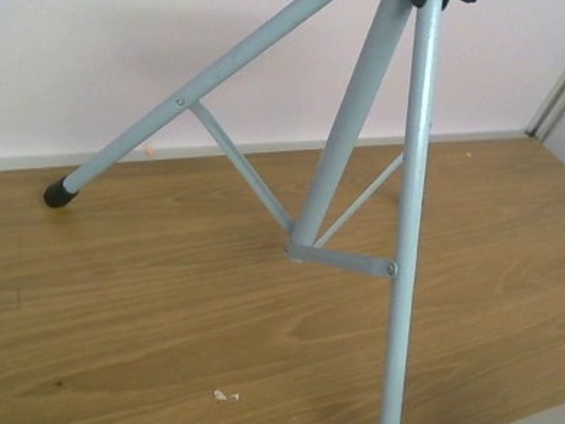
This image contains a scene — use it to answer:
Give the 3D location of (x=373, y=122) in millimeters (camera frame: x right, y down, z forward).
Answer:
(112, -109, 708)

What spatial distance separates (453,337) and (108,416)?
294 mm

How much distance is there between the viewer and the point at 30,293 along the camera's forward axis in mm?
399

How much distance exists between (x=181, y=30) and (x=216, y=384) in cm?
31.1

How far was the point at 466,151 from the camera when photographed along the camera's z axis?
0.758 meters

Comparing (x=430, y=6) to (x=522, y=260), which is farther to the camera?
(x=522, y=260)

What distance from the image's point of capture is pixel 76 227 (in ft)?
1.505

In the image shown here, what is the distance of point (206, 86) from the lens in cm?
38.2

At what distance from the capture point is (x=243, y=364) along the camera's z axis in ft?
1.316

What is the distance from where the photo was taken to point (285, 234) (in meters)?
0.524

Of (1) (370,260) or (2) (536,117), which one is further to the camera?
(2) (536,117)

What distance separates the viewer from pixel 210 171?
0.565m

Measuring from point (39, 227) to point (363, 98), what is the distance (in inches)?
10.55

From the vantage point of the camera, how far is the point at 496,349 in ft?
1.592

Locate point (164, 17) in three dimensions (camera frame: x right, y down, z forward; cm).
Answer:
(-9.9, -16.3, 50.1)

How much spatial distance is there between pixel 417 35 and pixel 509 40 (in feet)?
1.617

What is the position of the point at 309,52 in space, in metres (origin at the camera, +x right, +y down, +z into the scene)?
(0.029, -0.162, 0.596)

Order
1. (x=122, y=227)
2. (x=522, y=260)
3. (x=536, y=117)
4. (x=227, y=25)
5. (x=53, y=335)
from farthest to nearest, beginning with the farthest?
1. (x=536, y=117)
2. (x=522, y=260)
3. (x=227, y=25)
4. (x=122, y=227)
5. (x=53, y=335)

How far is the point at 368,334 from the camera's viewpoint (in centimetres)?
45.7

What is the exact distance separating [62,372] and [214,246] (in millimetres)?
169

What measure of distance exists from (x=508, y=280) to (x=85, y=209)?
1.350 ft

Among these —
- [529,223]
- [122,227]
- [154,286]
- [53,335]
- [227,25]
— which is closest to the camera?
[53,335]

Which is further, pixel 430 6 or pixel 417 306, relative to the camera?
pixel 417 306
